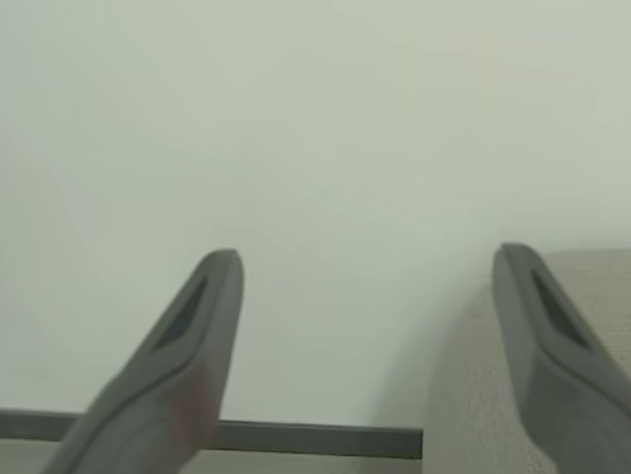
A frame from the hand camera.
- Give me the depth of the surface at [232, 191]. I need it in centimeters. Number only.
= 53.0
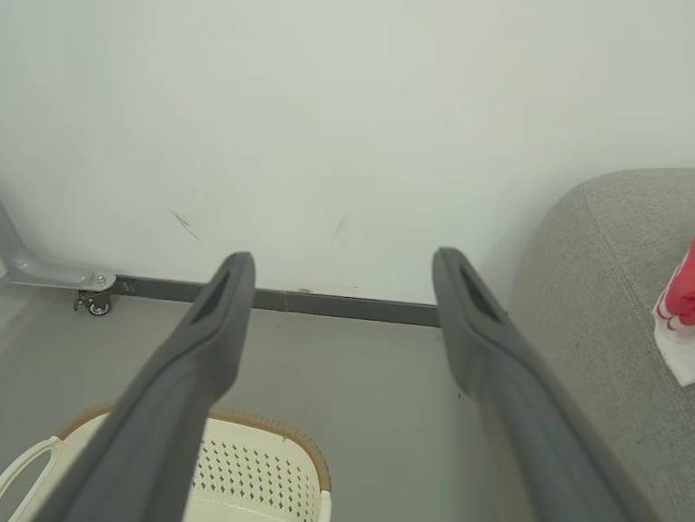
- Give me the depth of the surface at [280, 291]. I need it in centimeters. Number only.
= 77.0
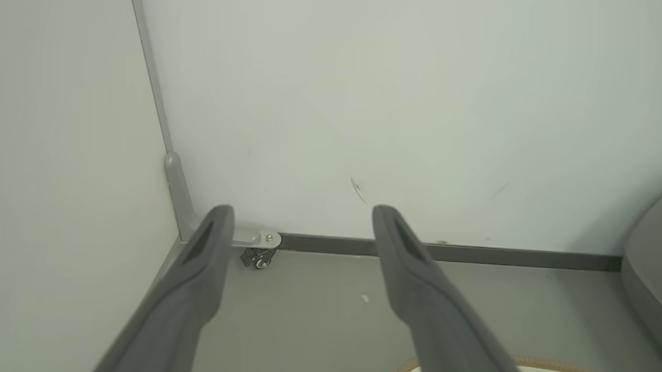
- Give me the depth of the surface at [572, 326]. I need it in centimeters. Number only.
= 66.2
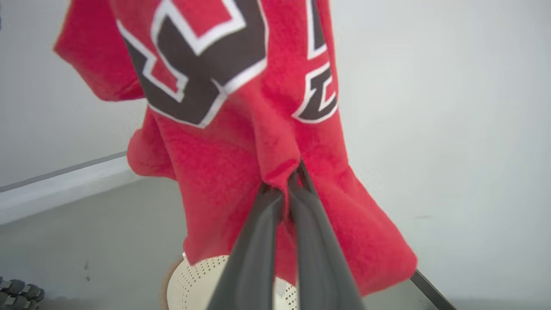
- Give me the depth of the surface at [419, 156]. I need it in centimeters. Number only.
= 45.6
